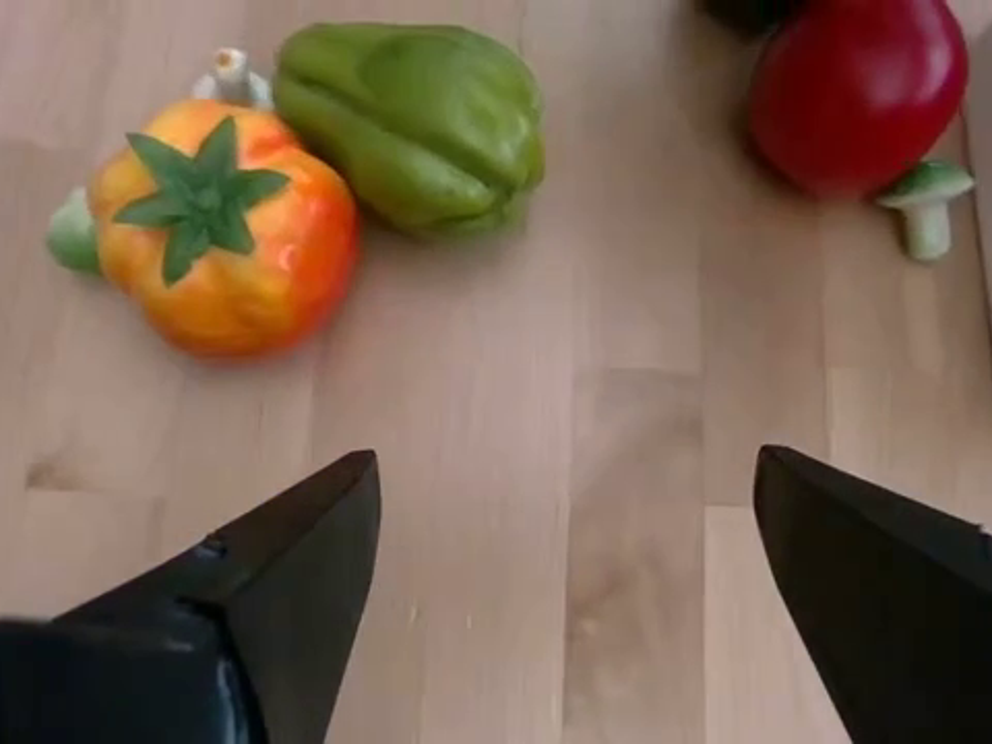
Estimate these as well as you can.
Prompt: Tell me which is closer to the gripper's fingertips, the green pepper at pixel x=424, y=120 or the apple.
Response: the green pepper

Prompt: The apple stays put; if you carried the orange pepper at pixel x=228, y=228 there, would you move it right or left across the image?
Response: right

Prompt: With the orange pepper at pixel x=228, y=228 as the reference, is the apple down or up on screen?
Response: up

Prompt: Is the gripper's fingertip position past the orange pepper at pixel x=228, y=228 after moving 0.2 metres forward? True or false?
Response: true

